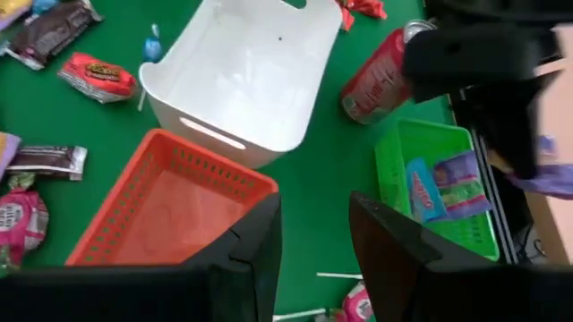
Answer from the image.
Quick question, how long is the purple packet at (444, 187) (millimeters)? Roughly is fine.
68 millimeters
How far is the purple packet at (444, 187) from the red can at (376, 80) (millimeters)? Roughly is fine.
154 millimeters
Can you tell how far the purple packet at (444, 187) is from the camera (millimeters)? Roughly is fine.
344 millimeters
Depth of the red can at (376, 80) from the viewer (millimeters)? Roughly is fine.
303 millimeters
